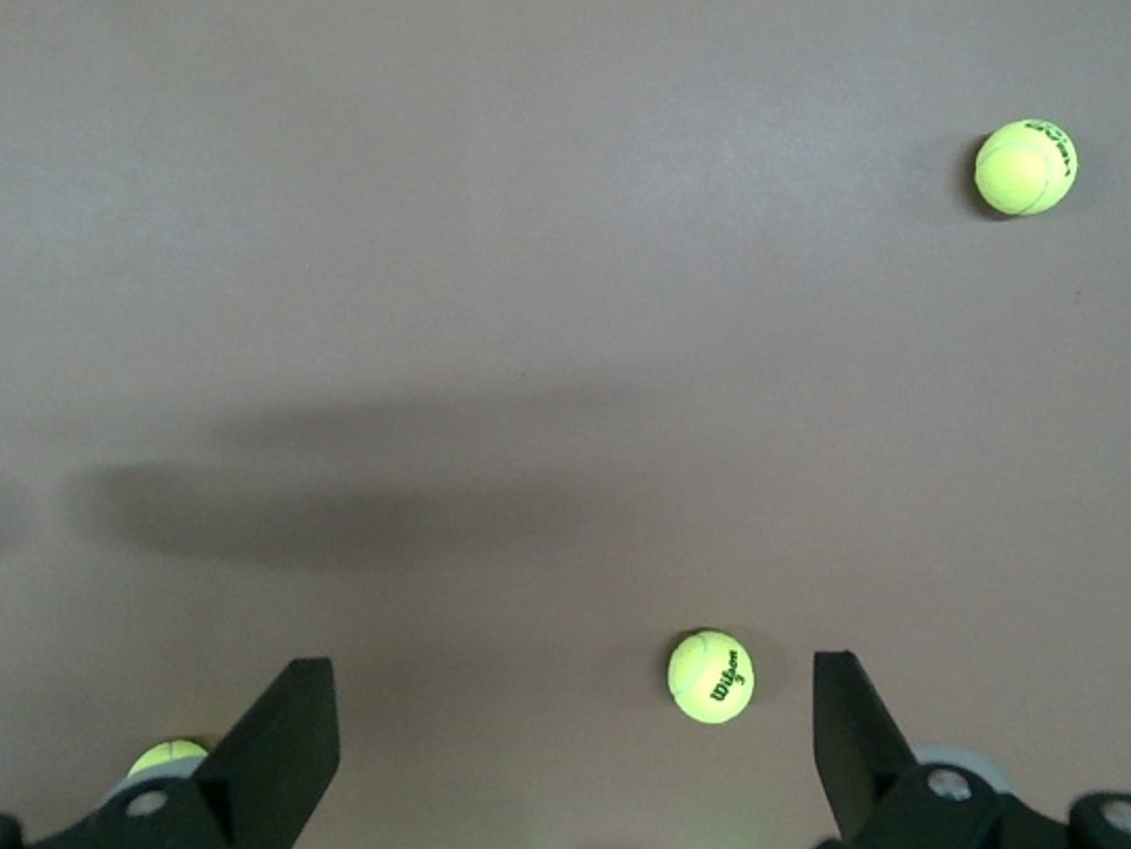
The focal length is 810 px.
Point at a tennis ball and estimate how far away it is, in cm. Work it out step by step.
Pixel: (1027, 158)
Endpoints: (1005, 126), (1046, 208)
Apparent span = sqrt((1046 - 1005)^2 + (208 - 126)^2) = 92 px
Physical span ≈ 6.5 cm
Depth = focal length * physical span / apparent span = 810 * 6.5 / 92 = 57.2 cm
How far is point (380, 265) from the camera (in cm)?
64.1
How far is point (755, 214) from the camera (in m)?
0.627
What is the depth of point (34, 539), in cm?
68.1
